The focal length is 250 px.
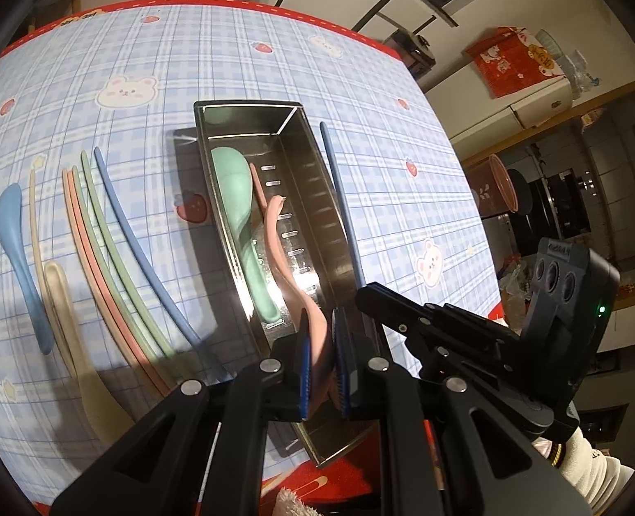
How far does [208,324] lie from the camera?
16.3cm

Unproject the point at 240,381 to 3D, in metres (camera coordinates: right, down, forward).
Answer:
(-0.023, 0.037, 0.068)

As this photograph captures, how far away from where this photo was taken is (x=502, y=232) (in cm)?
264.2

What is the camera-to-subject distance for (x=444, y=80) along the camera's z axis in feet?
4.304

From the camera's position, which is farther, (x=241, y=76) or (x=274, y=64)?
(x=274, y=64)

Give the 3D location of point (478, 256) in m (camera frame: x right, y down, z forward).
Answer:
(0.292, -0.003, 0.394)

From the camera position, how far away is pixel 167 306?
149 millimetres

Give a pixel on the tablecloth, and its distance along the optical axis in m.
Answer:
(280,53), 0.259 m

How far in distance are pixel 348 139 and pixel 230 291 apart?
0.218 m

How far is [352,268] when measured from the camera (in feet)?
0.637

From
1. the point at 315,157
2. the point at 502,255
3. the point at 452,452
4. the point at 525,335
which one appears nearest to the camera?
the point at 452,452

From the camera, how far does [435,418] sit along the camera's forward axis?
6.1 cm

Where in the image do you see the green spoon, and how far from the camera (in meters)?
(239, 205), 0.180 meters

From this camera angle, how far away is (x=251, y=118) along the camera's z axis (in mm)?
191

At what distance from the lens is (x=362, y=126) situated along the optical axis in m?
0.299

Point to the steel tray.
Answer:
(206, 127)

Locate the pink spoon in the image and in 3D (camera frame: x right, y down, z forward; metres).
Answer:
(276, 238), at (-0.025, -0.012, 0.149)

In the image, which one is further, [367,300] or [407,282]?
[407,282]

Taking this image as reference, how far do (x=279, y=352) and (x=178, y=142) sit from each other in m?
0.189

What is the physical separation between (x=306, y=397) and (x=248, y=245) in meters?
0.136
